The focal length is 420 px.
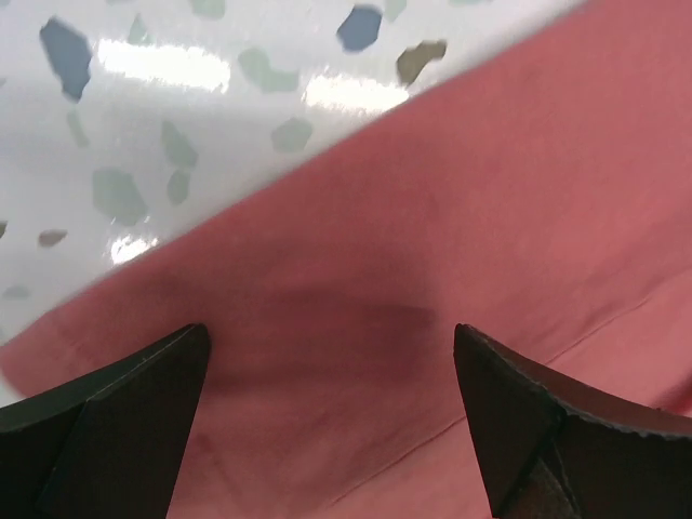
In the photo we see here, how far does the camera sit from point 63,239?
0.14m

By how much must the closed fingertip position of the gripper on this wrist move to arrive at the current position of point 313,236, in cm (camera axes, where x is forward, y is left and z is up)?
(0.1, 0.6, 3.4)

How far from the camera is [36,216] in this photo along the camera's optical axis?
5.29 inches

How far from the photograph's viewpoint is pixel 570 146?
0.16 metres

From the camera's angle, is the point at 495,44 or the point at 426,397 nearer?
the point at 495,44

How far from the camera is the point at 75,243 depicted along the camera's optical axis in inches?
5.46

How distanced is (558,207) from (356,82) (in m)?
0.09

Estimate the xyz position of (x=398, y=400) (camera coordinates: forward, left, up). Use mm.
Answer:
(172, -19, -56)

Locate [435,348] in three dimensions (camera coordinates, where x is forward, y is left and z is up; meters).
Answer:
(0.170, -0.033, -0.035)

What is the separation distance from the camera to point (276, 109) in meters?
0.14

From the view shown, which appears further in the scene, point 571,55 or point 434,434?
point 434,434

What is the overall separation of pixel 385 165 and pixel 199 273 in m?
0.07

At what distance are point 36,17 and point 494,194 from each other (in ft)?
0.51

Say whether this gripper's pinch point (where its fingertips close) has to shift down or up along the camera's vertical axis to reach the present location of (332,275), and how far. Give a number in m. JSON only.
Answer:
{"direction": "up", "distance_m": 0.020}

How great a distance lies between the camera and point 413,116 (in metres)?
0.15

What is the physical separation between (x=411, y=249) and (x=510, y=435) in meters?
0.08

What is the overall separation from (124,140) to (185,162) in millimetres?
19

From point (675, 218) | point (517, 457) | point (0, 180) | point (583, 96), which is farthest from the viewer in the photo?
point (675, 218)

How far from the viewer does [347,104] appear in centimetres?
14.1

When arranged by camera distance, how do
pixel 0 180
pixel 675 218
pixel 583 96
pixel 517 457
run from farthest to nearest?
pixel 675 218
pixel 583 96
pixel 0 180
pixel 517 457

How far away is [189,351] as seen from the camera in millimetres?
129

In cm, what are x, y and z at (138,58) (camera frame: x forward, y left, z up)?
(12.7, 6.5, 6.2)

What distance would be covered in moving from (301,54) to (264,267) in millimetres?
71

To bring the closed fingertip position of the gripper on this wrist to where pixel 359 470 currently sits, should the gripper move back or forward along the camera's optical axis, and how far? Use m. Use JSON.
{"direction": "forward", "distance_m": 0.032}

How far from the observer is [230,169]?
141 millimetres

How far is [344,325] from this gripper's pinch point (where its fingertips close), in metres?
0.01

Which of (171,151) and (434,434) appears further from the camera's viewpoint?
(434,434)
